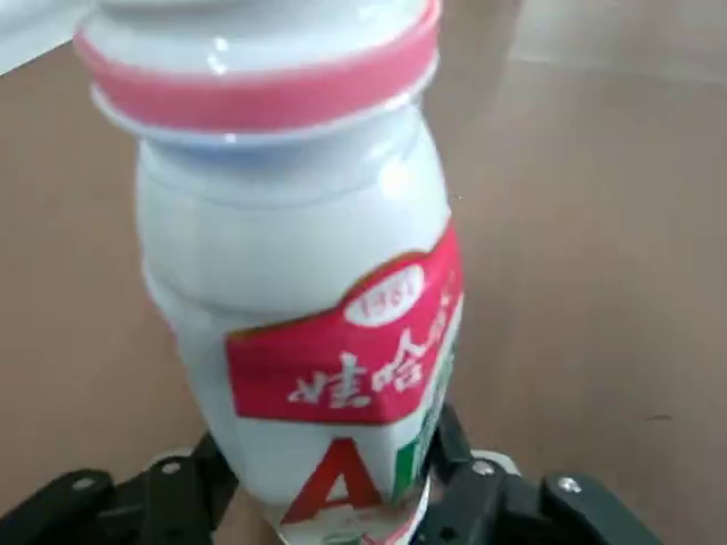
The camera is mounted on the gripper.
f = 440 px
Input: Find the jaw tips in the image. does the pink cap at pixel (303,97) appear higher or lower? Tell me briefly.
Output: In the image, the pink cap at pixel (303,97) appears higher than the jaw tips.
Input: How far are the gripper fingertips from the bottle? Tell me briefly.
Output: It's 11 cm.
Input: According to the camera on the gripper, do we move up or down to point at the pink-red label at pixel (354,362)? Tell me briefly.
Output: Up from the camera's view.
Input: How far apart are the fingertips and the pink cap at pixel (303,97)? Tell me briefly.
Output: 13 cm, roughly.
